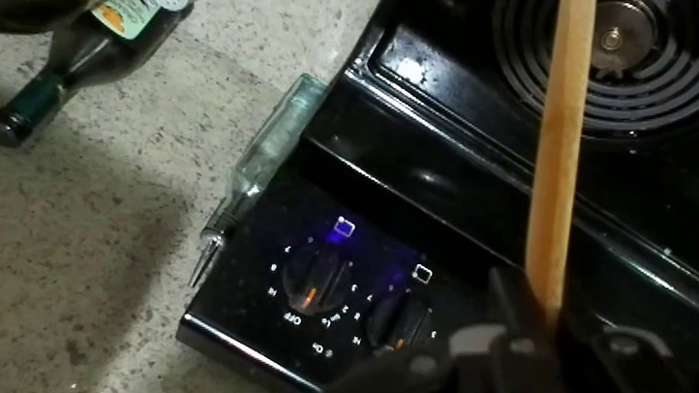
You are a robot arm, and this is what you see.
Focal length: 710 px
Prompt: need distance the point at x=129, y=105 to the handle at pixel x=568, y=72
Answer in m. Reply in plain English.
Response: That's roughly 0.608 meters.

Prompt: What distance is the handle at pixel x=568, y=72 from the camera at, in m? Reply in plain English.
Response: It's roughly 0.159 meters from the lens.

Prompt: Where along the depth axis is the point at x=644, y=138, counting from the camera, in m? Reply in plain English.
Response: That's 0.592 meters.

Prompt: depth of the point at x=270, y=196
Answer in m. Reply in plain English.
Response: Roughly 0.553 meters from the viewpoint.

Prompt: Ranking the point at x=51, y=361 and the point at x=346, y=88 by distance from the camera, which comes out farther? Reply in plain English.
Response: the point at x=346, y=88

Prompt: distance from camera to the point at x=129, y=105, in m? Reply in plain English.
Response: 0.706 meters.

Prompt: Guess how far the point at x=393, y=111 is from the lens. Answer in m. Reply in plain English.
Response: Maybe 0.662 meters.

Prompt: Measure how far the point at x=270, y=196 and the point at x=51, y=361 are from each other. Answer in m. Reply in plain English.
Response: Roughly 0.210 meters.

